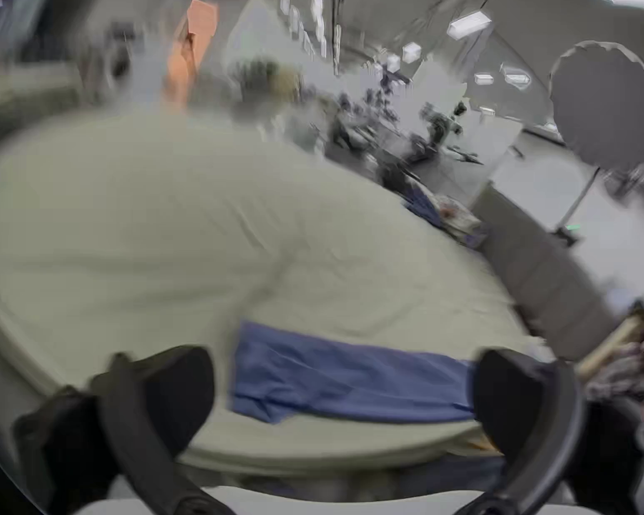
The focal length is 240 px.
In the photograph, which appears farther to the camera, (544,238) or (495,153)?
(495,153)

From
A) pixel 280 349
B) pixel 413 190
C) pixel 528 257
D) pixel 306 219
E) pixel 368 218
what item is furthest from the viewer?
pixel 413 190

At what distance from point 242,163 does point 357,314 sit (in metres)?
0.476

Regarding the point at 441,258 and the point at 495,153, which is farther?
the point at 495,153

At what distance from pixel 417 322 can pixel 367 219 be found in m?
0.345

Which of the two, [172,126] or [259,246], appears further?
[172,126]

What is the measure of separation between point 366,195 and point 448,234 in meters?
0.533

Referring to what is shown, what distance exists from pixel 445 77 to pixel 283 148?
642.8cm

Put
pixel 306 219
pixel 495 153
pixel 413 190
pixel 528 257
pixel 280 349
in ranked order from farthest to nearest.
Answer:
pixel 495 153 → pixel 413 190 → pixel 528 257 → pixel 306 219 → pixel 280 349

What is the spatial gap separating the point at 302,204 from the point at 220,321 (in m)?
0.367

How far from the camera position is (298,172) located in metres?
0.705

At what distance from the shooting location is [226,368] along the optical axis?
0.733ft

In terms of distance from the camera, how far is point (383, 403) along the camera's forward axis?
26.5 cm

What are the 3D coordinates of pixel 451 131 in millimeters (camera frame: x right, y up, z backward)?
(1491, 1459, -2201)

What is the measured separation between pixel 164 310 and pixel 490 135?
3.842 metres

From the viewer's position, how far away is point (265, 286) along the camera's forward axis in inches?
12.98

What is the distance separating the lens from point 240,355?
239 mm

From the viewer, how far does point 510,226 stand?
96.1 cm

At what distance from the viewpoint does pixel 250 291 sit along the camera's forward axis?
12.25 inches

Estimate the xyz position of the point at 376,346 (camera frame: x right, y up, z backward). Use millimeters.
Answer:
(80, -136, -335)

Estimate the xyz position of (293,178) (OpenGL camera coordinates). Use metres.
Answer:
(-0.086, 0.224, -0.648)

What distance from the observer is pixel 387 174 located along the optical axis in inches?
106.17

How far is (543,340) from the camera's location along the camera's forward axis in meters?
0.621
